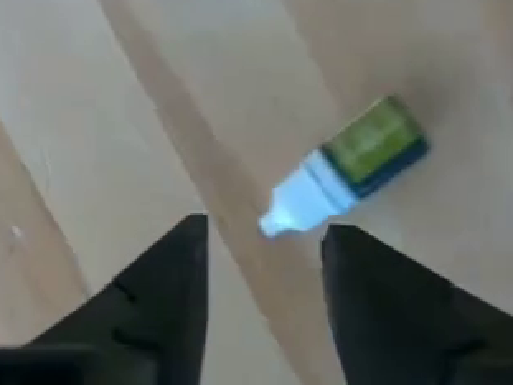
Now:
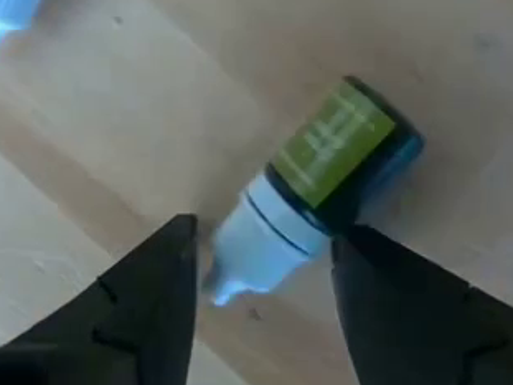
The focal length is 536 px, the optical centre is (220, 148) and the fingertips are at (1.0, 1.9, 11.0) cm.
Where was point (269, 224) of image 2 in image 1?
[320, 186]
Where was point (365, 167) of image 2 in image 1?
[391, 162]
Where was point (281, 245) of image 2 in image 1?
[324, 201]
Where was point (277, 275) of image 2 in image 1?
[315, 220]
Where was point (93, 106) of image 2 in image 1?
[208, 47]
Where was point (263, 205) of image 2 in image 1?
[317, 172]
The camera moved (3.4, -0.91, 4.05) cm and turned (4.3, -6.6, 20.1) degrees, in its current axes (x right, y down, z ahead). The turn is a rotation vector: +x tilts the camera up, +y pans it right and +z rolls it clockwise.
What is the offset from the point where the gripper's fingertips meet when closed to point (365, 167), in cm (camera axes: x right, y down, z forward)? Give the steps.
In image 1: (391, 162)
Lens distortion: small
Without the rotation = (391, 162) rotated by (-4.3, 6.6, -20.1) degrees = (462, 130)
Parallax in x = 462 - 365 = 97 px
Pixels from centre = 462 - 220 = 242 px
Depth = (focal length * move right - pixels from centre * move ahead) / parallax = (536 * 3.4 - 242 * 4.05) / 97 = (1822.4 - 980.1) / 97 = 842.3 / 97 = 8.7 cm
Right of the camera = (x - centre x) * depth / focal length = (365 - 220) * 8.7 / 536 = 2.4 cm
Down from the camera = (y - centre y) * depth / focal length = (167 - 148) * 8.7 / 536 = 0.3 cm
From the fingertips = (right, down, depth) - fingertips = (2.4, 0.3, 8.7) - (1.0, 1.9, 11.0) = (1.4, -1.6, -2.3) cm
Between the fingers? no
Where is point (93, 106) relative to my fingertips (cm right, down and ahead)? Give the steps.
In image 1: (208, 47)
Lens distortion: small
Without the rotation = (208, 47) rotated by (-4.3, 6.6, -20.1) degrees = (242, 87)
Parallax in x = 242 - 93 = 149 px
Pixels from centre = 242 - 220 = 22 px
Depth = (focal length * move right - pixels from centre * move ahead) / parallax = (536 * 3.4 - 22 * 4.05) / 149 = (1822.4 - 89.1) / 149 = 1733.3 / 149 = 11.6 cm
Right of the camera = (x - centre x) * depth / focal length = (93 - 220) * 11.6 / 536 = -2.7 cm
Down from the camera = (y - centre y) * depth / focal length = (106 - 148) * 11.6 / 536 = -0.9 cm
From the fingertips = (right, down, depth) - fingertips = (-2.7, -0.9, 11.6) - (1.0, 1.9, 11.0) = (-3.7, -2.8, 0.6) cm
Between the fingers? no
